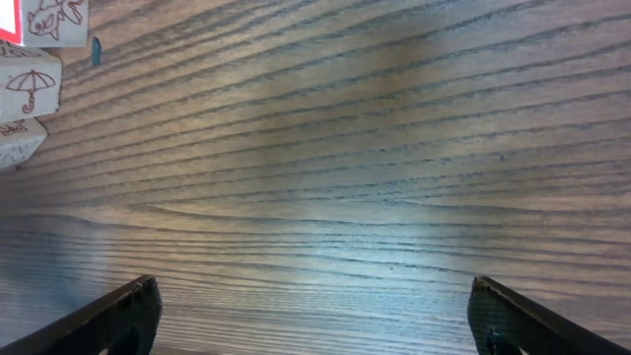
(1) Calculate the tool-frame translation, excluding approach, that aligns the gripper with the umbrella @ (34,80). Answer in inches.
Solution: 5.2 left, then 2.0 up
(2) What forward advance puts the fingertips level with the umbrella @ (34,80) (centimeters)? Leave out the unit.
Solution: 8.1
